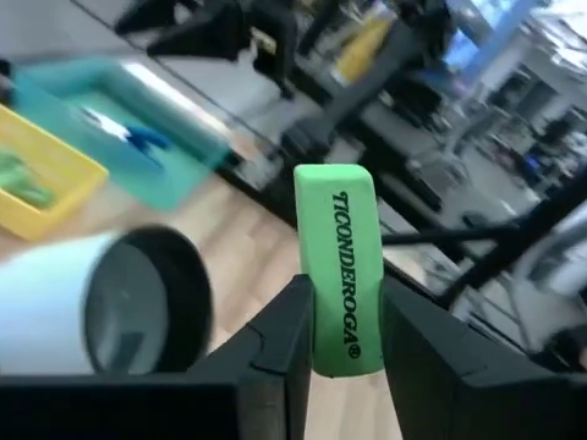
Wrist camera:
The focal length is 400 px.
Q1. In this image, is the green eraser at x=338, y=269 over 6 cm away from the camera?
A1. yes

Q2. Pick the nearer of the point at x=72, y=55 and the point at x=526, y=67.
A2. point at x=72, y=55

Q3. please estimate depth for the point at x=422, y=259
Give it in cm. Roughly is fine.
A3. 86

Q4. Need the closer of the point at x=247, y=232 and the point at x=330, y=400 to the camera.
A4. point at x=330, y=400

Q5. Estimate the true distance between the green eraser at x=338, y=269 and the point at x=422, y=259. Give it in cm. Roughly is fine.
A5. 81

Q6. camera distance: the point at x=368, y=293 less than the point at x=270, y=234?
A6. yes

Q7. What distance is there between the point at x=270, y=234 and the point at x=526, y=67? Give it in cm. Roughly is fine.
A7. 391

Q8. How far is it from the point at x=330, y=400 over to the point at x=247, y=232? Give it in cm. Roughly is fine.
A8. 28

